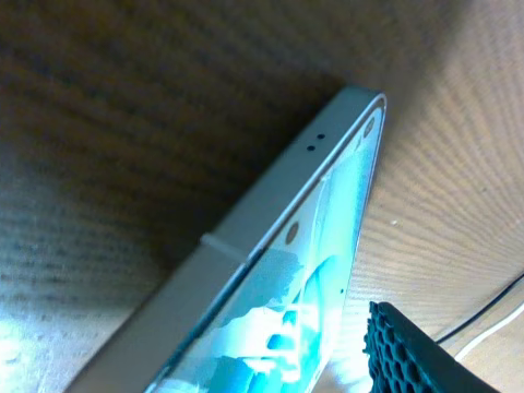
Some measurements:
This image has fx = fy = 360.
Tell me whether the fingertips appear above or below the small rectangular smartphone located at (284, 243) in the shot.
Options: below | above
below

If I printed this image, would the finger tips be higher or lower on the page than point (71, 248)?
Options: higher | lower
lower

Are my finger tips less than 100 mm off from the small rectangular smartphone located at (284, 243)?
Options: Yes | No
Yes

